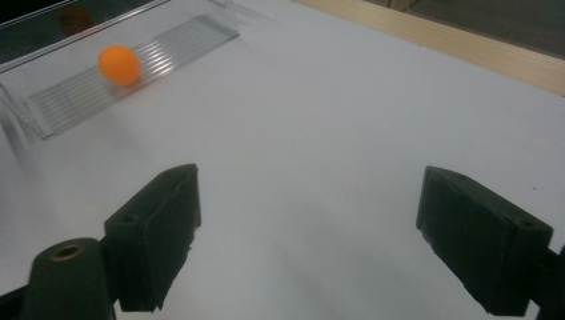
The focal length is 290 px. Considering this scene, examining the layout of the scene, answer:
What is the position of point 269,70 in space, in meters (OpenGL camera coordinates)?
(-0.013, 0.101, -0.321)

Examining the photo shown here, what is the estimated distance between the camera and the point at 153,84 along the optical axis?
0.324 m

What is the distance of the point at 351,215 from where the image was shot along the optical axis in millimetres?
204

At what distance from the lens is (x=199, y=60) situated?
345mm

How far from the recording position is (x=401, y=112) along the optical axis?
26.1 cm

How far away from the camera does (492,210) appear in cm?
7.0

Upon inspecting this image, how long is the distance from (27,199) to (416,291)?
0.303 metres

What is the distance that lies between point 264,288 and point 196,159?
0.406 ft

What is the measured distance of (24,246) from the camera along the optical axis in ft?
0.697

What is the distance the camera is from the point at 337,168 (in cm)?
23.0

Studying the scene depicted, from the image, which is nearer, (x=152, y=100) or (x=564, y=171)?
(x=564, y=171)

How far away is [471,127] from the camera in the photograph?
0.799 feet

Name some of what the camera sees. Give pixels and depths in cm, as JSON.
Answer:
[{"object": "ribbed tray", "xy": [187, 40], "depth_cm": 37.2}, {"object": "ball", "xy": [119, 64], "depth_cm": 30.0}]

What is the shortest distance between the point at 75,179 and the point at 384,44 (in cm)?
34.2

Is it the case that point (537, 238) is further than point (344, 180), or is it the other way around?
point (344, 180)

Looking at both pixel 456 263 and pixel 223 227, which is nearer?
pixel 456 263

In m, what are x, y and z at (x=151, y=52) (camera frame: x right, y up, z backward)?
(-0.164, 0.137, -0.363)

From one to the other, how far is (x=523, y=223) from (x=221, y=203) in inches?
7.29
